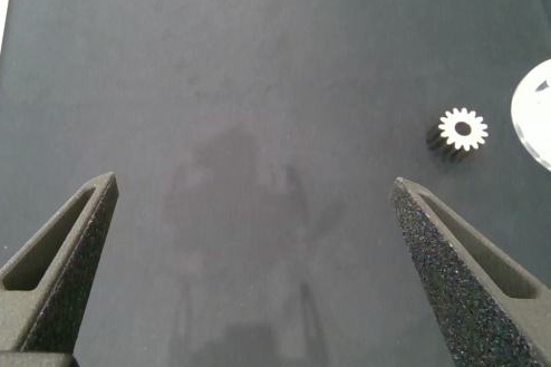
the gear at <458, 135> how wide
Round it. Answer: Somewhere near 4 cm.
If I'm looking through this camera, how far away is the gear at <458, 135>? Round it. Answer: About 32 cm from the camera.
